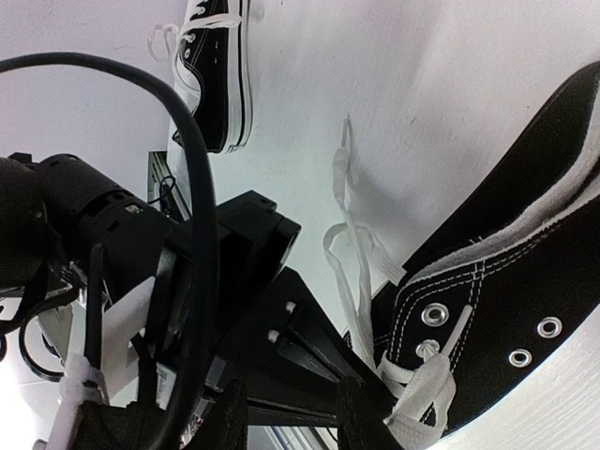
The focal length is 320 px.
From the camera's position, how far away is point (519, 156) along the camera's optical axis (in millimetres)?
88

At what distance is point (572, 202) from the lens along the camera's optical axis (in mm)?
64

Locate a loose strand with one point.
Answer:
(354, 236)

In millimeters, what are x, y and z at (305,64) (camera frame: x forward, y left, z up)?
(223, -9, 122)

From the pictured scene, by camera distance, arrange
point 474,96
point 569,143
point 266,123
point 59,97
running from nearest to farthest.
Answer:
point 569,143 → point 474,96 → point 266,123 → point 59,97

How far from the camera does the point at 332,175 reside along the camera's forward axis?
217 millimetres

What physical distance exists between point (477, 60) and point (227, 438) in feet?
0.567

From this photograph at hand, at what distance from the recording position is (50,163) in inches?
5.09

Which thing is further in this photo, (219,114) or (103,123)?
(103,123)

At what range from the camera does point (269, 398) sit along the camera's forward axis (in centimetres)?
10.4

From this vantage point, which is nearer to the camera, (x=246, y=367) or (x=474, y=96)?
(x=246, y=367)

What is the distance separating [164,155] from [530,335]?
0.684m

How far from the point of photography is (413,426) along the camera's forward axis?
0.203ft

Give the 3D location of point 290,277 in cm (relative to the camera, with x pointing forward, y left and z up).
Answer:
(14.6, 0.1, -2.3)

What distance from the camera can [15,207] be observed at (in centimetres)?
8.9

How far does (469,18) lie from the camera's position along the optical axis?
11.6 centimetres

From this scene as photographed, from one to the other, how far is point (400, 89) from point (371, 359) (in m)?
0.144

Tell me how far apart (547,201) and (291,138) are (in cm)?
20.5
